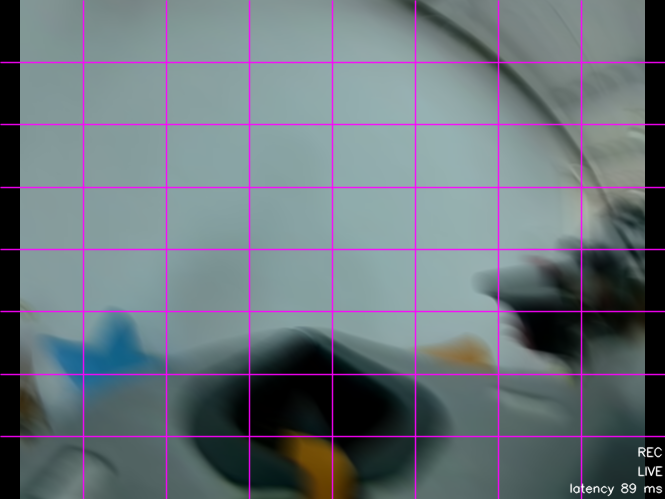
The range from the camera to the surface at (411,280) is 0.81 meters.
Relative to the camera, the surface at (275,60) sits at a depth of 0.61 meters.
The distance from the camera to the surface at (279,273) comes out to 0.64 meters.
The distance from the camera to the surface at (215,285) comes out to 0.57 meters.
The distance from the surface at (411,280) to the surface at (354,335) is 0.31 meters.
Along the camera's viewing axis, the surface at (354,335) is 0.73 meters out.
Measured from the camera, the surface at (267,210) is 0.62 meters away.
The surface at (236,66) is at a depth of 0.56 meters.
